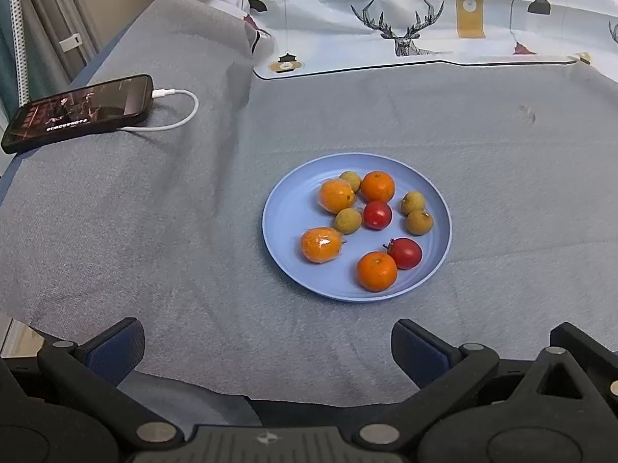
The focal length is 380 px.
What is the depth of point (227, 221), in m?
0.41
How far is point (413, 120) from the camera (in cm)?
50.9
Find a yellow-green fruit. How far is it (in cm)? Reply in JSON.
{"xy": [347, 222], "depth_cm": 38.7}
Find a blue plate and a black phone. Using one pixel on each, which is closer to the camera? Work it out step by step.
Blue plate: at (294, 210), depth ~ 41.9 cm
Black phone: at (106, 106), depth ~ 32.6 cm
Compare the depths: 32.6 < 41.9
Closer: black phone
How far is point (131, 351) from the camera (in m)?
0.12
